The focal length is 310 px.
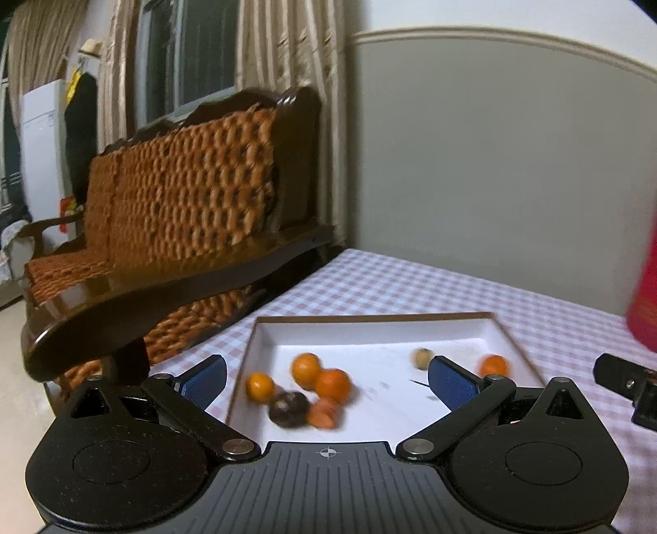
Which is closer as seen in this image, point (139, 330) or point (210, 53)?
point (139, 330)

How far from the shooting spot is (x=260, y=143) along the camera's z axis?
62.5 centimetres

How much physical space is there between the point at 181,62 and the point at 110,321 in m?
1.390

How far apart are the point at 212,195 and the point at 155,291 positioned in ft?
1.415

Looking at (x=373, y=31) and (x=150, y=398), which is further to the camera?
(x=373, y=31)

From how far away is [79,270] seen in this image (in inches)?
43.11

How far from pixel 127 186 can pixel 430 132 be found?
1.141 meters

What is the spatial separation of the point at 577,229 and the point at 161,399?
2.322 ft

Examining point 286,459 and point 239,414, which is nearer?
point 286,459

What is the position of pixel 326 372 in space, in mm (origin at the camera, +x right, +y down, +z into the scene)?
(-2, 91, 309)

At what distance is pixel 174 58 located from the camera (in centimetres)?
104.5

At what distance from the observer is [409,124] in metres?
0.608

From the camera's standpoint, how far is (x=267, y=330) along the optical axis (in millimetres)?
395

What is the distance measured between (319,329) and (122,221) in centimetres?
109.9

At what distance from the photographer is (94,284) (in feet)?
1.065

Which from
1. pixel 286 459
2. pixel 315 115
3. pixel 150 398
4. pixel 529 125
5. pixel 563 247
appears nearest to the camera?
pixel 286 459

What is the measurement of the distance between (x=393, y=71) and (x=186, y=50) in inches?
44.76

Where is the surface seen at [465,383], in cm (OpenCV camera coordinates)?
(5.1, 3.8, 10.3)

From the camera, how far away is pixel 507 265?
59.6 cm

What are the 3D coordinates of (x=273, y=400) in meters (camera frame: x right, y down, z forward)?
(-0.054, 0.116, 0.289)

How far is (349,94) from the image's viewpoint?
0.654m

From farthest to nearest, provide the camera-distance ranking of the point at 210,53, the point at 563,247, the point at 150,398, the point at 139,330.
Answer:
the point at 210,53 → the point at 563,247 → the point at 139,330 → the point at 150,398

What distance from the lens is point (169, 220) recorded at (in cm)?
83.0
